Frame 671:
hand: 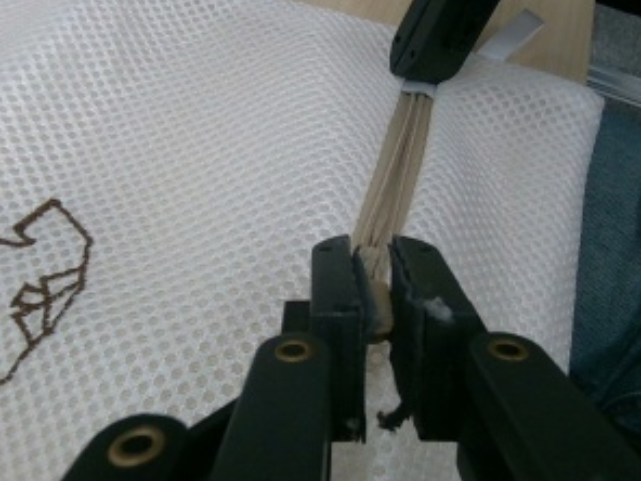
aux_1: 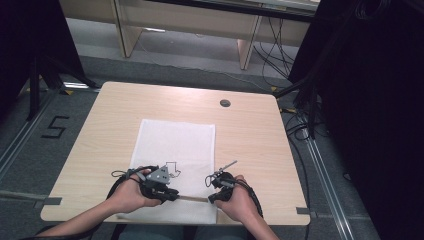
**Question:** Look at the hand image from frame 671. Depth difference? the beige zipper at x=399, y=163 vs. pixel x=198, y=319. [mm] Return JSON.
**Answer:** {"value_mm": 28}

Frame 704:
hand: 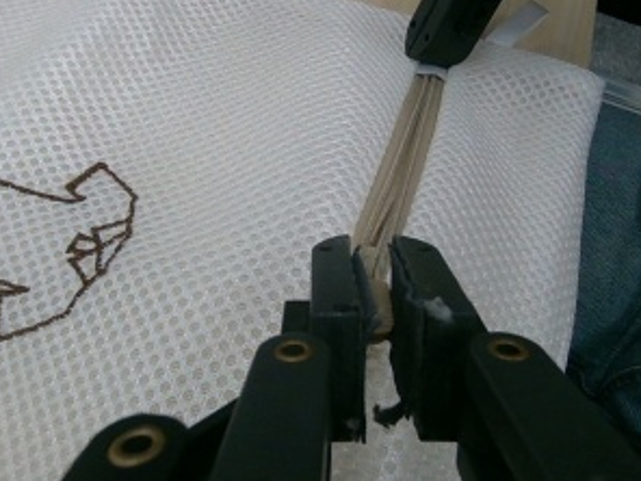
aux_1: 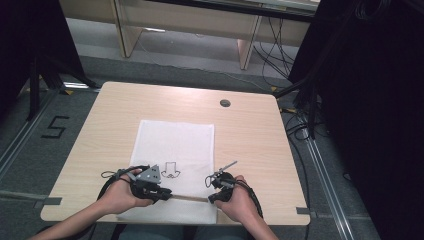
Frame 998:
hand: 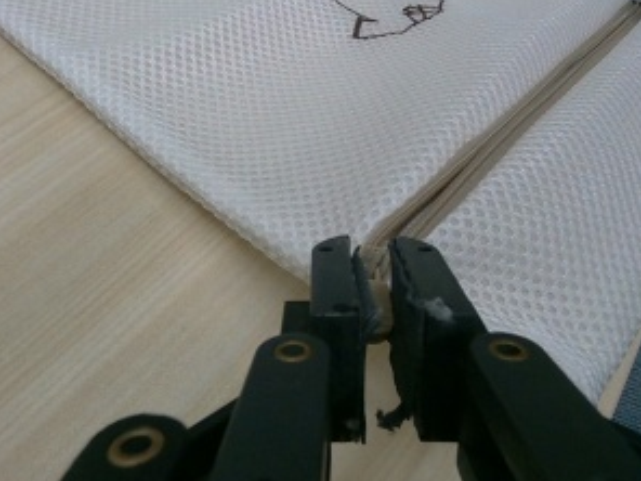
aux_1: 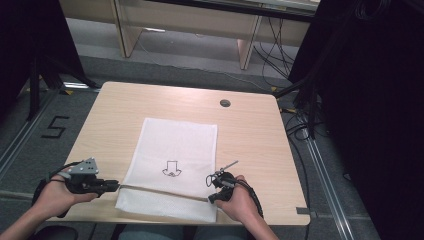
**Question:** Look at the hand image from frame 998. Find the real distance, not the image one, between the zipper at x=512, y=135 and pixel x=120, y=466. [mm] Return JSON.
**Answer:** {"value_mm": 185}

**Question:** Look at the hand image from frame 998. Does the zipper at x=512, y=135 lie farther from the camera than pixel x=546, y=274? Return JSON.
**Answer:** {"value": true}

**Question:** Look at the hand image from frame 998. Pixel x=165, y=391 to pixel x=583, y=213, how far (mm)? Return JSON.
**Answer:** {"value_mm": 153}

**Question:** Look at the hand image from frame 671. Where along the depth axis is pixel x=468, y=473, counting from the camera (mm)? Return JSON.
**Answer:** {"value_mm": 70}

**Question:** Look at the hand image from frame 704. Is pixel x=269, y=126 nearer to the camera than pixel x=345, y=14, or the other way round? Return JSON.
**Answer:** {"value": "pixel x=269, y=126"}

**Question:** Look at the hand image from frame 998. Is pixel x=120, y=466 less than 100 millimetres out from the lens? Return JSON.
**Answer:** {"value": true}

